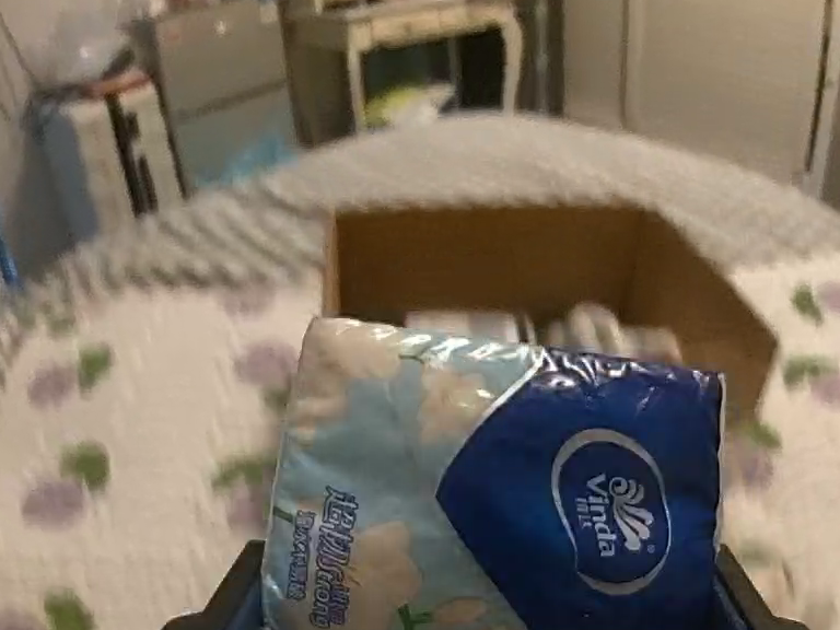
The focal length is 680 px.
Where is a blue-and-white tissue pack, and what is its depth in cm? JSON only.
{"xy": [468, 501], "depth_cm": 9.9}
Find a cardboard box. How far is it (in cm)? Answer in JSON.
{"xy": [541, 264], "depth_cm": 45.7}
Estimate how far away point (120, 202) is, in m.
1.59
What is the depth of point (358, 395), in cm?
10.3
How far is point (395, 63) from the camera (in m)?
2.28
